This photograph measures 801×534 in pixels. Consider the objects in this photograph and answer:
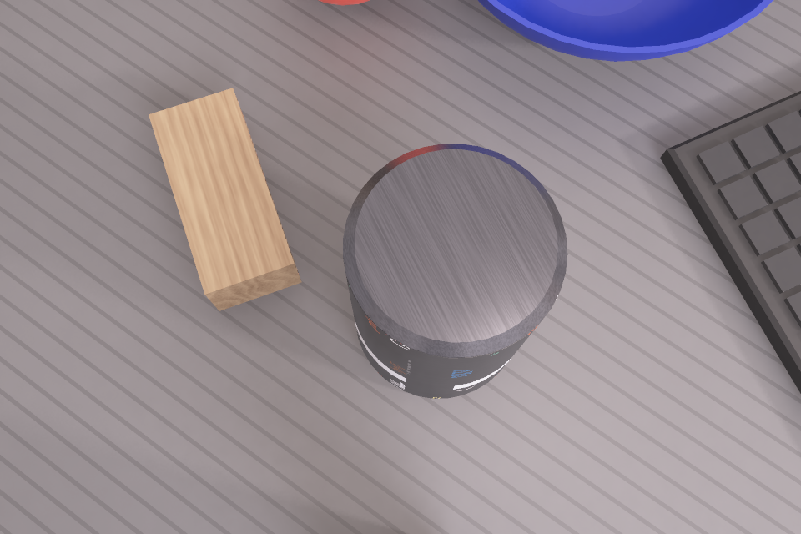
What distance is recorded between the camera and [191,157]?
35.2 cm

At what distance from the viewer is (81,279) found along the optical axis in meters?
0.37

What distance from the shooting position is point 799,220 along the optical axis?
0.36 metres

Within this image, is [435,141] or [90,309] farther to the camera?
[435,141]

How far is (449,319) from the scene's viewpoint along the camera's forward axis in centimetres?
25.0

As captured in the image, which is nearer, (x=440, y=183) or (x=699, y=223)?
(x=440, y=183)

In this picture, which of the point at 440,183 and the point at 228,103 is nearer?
the point at 440,183

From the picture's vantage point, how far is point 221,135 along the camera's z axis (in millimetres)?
355

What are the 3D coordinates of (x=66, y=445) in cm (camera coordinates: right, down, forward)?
(-14.5, 7.7, 34.5)

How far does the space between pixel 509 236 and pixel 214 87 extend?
0.20 metres

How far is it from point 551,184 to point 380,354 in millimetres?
137

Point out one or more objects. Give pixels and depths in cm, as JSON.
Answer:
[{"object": "block", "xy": [224, 200], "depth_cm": 34.6}]

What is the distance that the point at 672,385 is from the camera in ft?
1.17

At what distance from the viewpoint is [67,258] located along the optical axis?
14.53 inches

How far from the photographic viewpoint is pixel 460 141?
38.9 cm

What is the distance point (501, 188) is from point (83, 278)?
209 mm

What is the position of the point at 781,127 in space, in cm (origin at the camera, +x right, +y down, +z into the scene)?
(17.9, -6.6, 37.4)

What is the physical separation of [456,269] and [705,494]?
173mm
